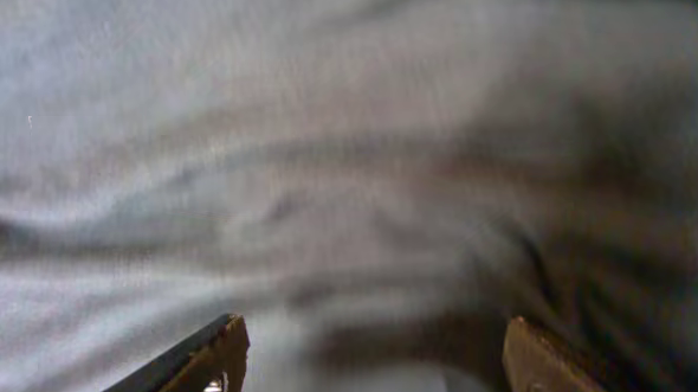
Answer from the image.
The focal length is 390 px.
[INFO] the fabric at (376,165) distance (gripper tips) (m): 0.048
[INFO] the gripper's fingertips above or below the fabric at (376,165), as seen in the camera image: below
